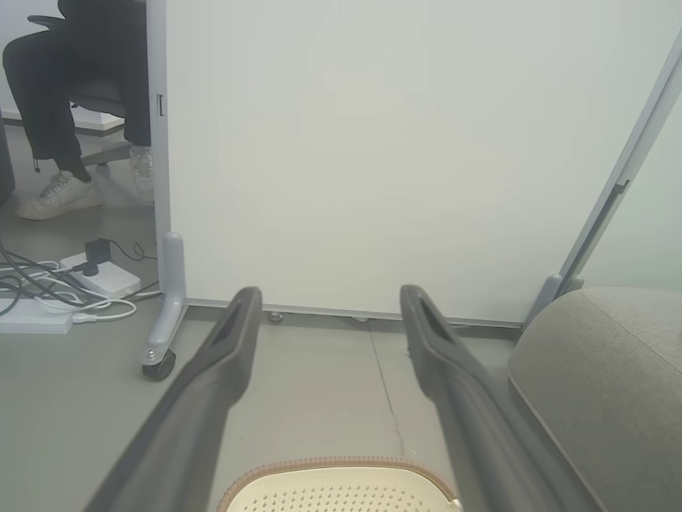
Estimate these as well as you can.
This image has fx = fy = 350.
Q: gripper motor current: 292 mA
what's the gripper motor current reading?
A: 292 mA
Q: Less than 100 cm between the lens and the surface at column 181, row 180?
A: yes
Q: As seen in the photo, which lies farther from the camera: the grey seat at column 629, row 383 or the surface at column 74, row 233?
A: the surface at column 74, row 233
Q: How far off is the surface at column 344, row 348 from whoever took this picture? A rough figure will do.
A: 85 cm
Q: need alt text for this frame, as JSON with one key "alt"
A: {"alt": "Gripper fingers in front of a large white panel on a wheeled frame, with cables on the floor and a seated person's legs at left"}
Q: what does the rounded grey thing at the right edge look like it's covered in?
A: Woven fabric
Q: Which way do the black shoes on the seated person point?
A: The seated person's shoes are white, not black, and the clearer one points left.
